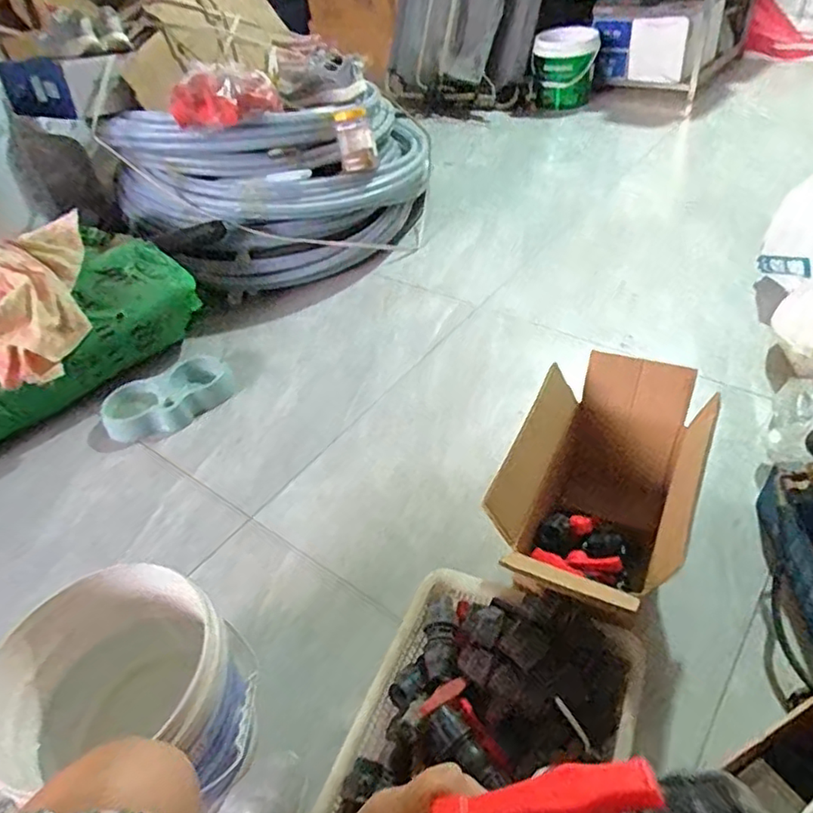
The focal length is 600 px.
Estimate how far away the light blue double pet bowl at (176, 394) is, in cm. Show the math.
Opposite edges: (104, 428), (232, 373)
Actual span ≈ 30.0 cm
Span in the image = sqrt((232 - 104)^2 + (428 - 373)^2) = 139 px
Depth = focal length * actual span / span in the image = 600 * 30.0 / 139 = 129.5 cm
